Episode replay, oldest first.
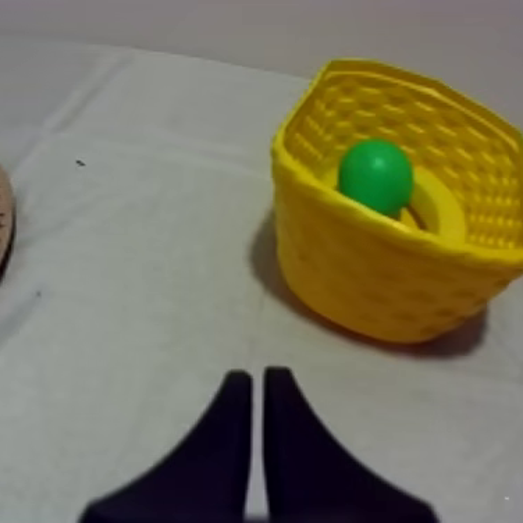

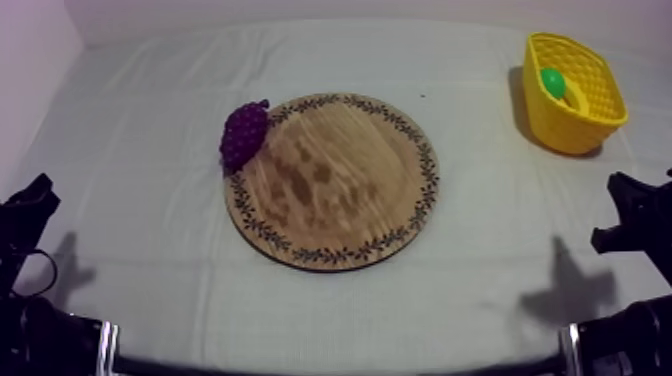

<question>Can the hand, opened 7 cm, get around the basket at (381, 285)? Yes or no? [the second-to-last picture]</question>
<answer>No.</answer>
